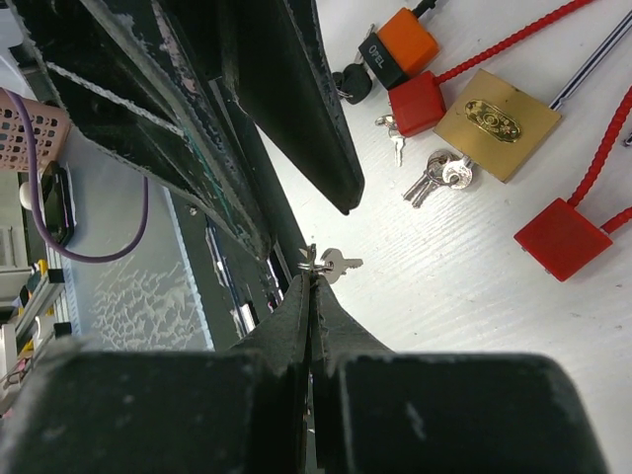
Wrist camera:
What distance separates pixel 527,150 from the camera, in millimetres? Close to 213 millimetres.
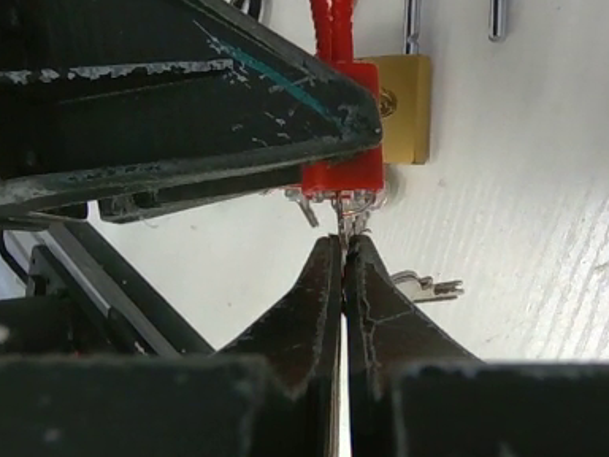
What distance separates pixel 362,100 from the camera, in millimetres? Close to 134 millimetres.
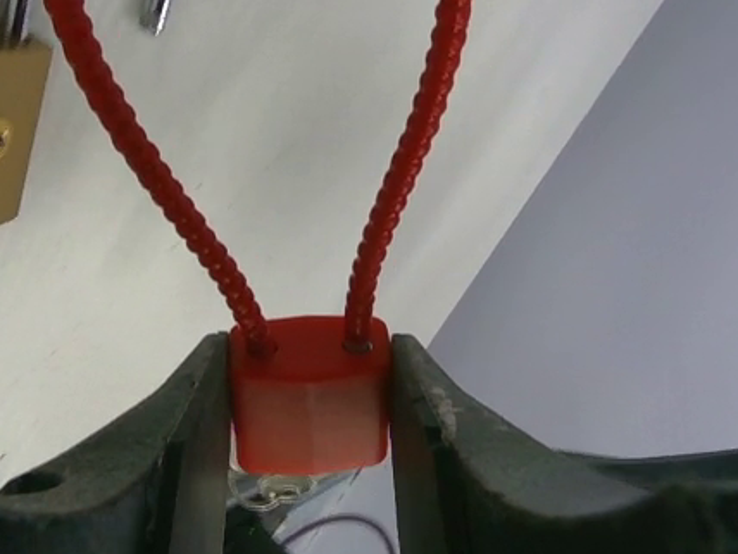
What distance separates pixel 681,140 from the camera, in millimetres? Close to 654 millimetres.
